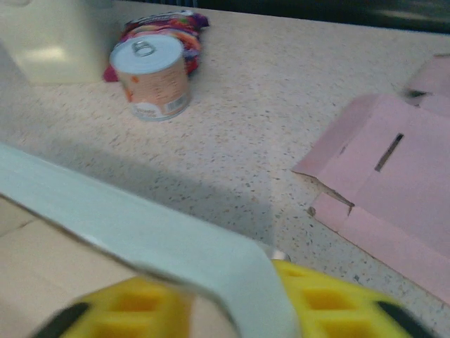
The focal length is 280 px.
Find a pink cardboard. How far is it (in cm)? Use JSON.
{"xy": [397, 221], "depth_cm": 20.9}
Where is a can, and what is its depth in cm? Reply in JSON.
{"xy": [148, 63], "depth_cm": 27.7}
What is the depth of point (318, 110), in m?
0.310
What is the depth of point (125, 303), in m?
0.071
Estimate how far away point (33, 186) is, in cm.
11.7
